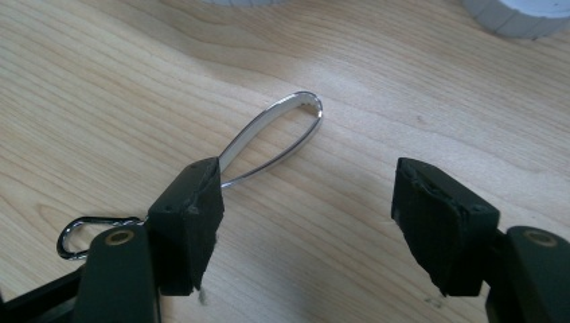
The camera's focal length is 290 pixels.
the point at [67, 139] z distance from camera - 6.0 inches.
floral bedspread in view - No.
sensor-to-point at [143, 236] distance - 2.6 inches.
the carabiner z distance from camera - 5.9 inches.
